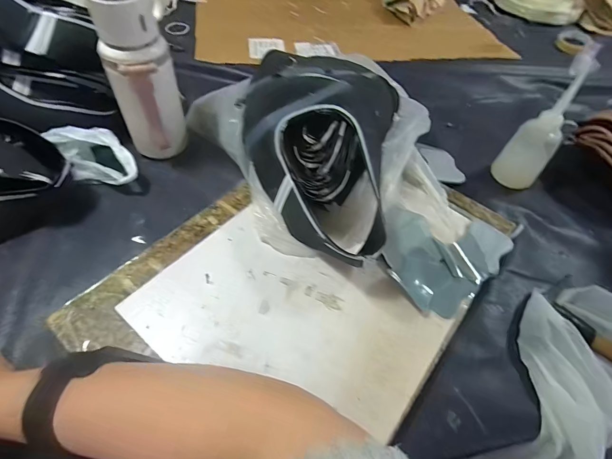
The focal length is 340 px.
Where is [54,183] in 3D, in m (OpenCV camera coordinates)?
(-0.306, -0.056, 0.410)

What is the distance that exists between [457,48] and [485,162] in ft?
1.253

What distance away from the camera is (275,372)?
13.25 inches

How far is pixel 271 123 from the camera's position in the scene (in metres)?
0.416

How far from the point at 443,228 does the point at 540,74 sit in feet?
1.740

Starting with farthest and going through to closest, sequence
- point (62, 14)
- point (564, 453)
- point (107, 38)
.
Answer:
1. point (62, 14)
2. point (107, 38)
3. point (564, 453)

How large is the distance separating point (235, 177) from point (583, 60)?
46.6cm

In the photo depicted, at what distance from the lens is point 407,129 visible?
0.490m

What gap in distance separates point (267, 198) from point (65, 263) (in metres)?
0.254

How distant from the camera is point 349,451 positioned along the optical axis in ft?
0.532

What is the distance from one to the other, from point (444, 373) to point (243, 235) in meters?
0.278

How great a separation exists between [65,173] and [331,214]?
0.335 m

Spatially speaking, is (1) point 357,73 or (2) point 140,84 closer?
(2) point 140,84

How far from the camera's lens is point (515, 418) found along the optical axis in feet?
1.124

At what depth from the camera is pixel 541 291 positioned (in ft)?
1.389

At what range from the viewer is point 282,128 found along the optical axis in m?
0.415

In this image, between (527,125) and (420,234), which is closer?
(420,234)

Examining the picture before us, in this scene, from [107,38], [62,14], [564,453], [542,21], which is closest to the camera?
[564,453]

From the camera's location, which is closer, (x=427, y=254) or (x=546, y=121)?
(x=427, y=254)

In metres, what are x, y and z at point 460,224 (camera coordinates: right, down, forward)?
(0.211, -0.007, 0.460)

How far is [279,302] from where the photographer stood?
378 mm

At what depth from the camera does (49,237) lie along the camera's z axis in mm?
417

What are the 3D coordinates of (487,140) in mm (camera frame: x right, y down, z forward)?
(321, -157, 597)
